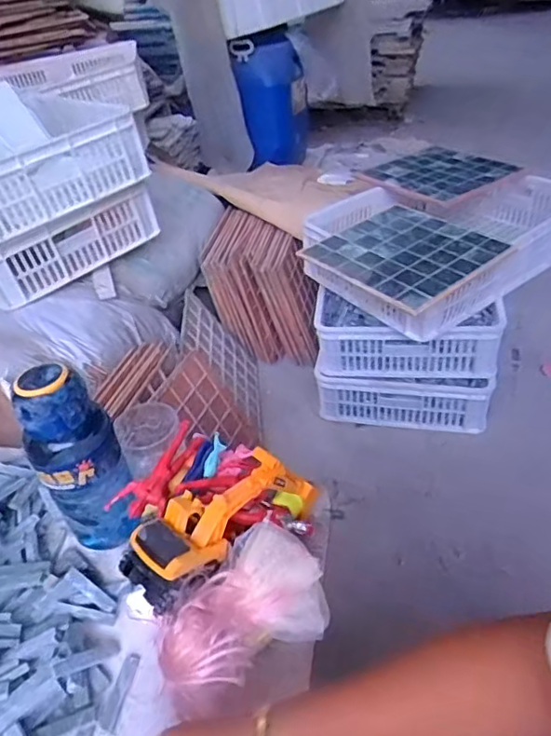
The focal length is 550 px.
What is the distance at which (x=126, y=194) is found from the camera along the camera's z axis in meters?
1.261

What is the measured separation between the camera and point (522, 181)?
58.41 inches

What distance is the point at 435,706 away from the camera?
38.7 centimetres

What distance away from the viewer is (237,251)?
1543mm

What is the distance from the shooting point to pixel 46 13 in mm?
2072

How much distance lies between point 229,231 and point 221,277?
233 mm

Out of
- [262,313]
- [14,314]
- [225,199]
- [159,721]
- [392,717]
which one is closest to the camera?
[392,717]

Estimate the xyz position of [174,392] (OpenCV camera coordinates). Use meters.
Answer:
(-0.217, 0.053, 1.180)

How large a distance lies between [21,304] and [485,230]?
1.264 metres

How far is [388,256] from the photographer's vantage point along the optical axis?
1.210m

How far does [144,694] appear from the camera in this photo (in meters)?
0.521

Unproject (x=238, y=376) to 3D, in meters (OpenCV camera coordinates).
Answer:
(-0.102, 0.025, 1.530)

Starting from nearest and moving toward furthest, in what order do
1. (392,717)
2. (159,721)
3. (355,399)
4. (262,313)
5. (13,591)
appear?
(392,717)
(159,721)
(13,591)
(355,399)
(262,313)

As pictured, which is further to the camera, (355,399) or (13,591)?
(355,399)

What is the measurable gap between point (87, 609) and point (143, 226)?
38.89 inches

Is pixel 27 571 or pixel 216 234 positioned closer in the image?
pixel 27 571

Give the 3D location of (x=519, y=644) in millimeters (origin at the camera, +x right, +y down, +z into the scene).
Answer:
(174, 197, 391)

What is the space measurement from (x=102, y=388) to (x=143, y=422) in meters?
0.436

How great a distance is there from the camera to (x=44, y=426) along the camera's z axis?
1.702 feet

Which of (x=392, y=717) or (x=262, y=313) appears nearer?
(x=392, y=717)

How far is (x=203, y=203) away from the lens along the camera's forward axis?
1.898 m

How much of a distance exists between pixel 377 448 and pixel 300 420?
0.237m

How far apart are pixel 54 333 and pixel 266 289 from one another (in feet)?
2.040
